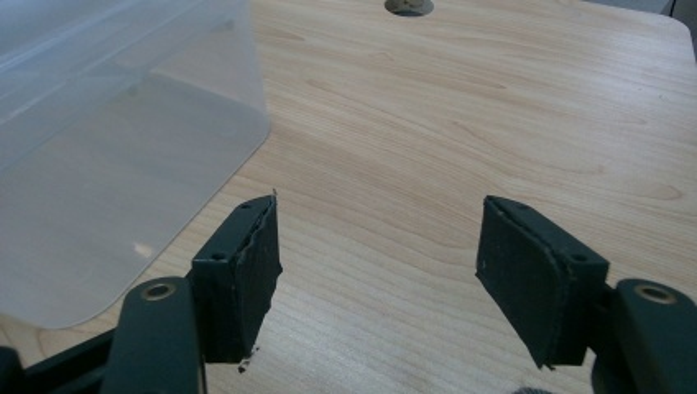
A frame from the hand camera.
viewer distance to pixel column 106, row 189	148 mm
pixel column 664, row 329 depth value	56 mm
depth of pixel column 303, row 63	299 mm
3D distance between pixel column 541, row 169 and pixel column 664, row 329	186 mm
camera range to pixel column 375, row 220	201 mm
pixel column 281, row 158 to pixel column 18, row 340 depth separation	69 mm
